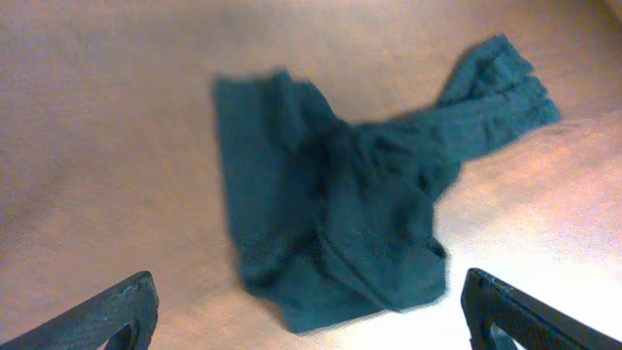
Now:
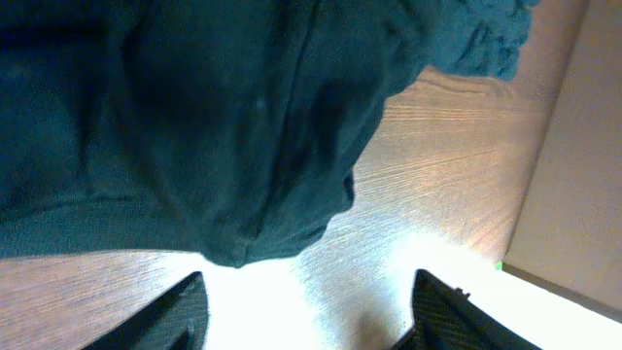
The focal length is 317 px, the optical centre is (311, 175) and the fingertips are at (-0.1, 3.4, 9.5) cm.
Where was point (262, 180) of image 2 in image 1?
[389, 260]
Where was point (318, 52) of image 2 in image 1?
[381, 202]
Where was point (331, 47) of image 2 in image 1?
[386, 198]
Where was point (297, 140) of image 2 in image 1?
[391, 239]
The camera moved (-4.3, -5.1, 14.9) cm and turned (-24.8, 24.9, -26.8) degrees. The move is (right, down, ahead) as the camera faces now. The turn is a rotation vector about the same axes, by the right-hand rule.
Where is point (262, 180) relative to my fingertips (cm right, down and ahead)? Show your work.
Same point in image 1: (389, 260)
Lens distortion: small
Corrected for the turn = (389, 260) rotated by (24.8, -24.9, 26.8) degrees = (238, 116)
Parallax in y = 116 - 180 = -64 px
Pixels from centre = 116 - 175 = -59 px
Depth = (focal length * move down - pixels from centre * move ahead) / parallax = (317 * (-5.1) - (-59) * 14.9) / (-64) = (-1616.7 - (-879.1)) / (-64) = -737.6 / (-64) = 11.5 cm
Right of the camera = (x - centre x) * depth / focal length = (262 - 311) * 11.5 / 317 = -1.8 cm
Down from the camera = (y - centre y) * depth / focal length = (180 - 175) * 11.5 / 317 = 0.2 cm
From the fingertips = (right, down, depth) - fingertips = (-1.8, 0.2, 11.5) - (-0.1, 3.4, 9.5) = (-1.7, -3.2, 2.0) cm
Would closing now pinch that exact spot? no
